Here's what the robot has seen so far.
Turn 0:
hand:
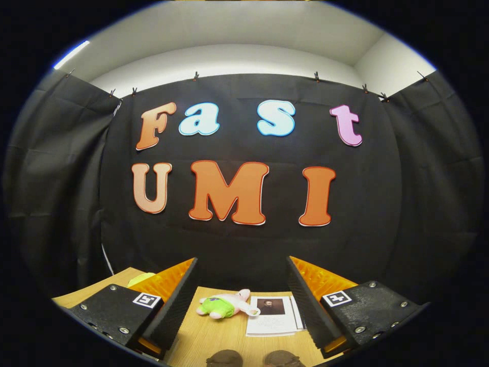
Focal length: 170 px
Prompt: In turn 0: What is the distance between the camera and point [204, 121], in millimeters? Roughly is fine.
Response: 843 mm or so.

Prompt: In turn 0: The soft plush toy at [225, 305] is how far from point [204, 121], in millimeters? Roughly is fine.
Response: 961 mm or so.

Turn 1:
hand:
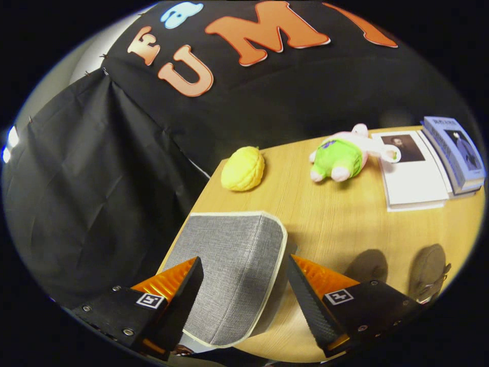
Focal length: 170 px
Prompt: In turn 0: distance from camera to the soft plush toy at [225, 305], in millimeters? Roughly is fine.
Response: Close to 401 mm.

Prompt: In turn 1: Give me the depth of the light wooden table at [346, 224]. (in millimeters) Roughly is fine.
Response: Maybe 321 mm.

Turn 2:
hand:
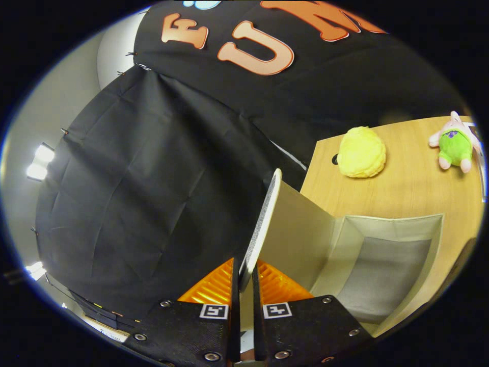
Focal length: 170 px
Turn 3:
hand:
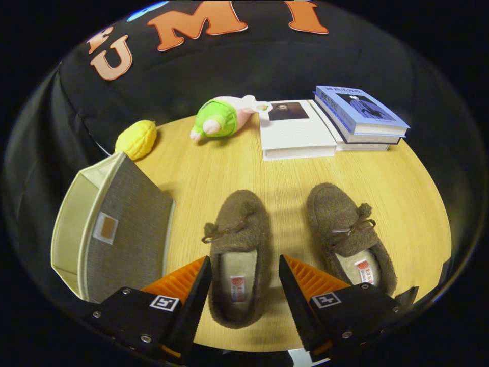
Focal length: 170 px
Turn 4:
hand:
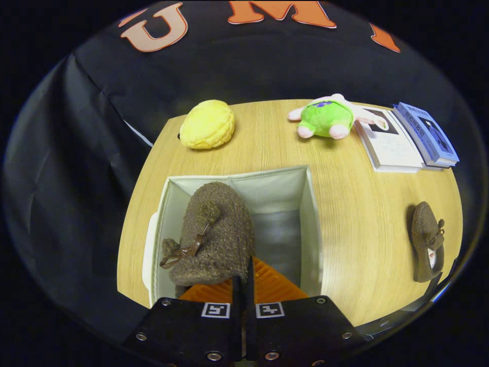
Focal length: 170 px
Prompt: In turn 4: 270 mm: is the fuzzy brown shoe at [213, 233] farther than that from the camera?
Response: No.

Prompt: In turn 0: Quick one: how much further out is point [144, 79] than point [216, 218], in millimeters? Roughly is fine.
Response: Just about 229 mm.

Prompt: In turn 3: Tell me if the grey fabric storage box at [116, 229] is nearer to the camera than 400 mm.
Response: Yes.

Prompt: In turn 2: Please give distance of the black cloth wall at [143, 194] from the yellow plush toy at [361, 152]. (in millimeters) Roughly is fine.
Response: It comes to 879 mm.

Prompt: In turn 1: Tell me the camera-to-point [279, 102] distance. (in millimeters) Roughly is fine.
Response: Maybe 590 mm.

